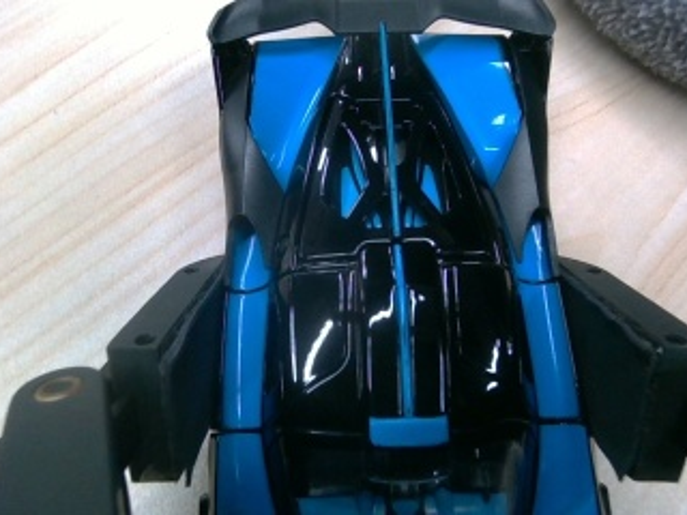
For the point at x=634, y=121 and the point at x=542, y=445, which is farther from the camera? the point at x=634, y=121
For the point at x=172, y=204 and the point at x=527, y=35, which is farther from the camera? the point at x=172, y=204
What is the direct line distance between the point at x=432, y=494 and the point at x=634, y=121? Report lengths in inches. 4.4 inches
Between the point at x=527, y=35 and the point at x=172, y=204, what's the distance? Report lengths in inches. 3.4 inches
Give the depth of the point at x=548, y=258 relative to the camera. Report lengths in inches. 3.1 inches
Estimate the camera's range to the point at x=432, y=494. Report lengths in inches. 2.8 inches
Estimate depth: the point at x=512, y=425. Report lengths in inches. 2.9 inches
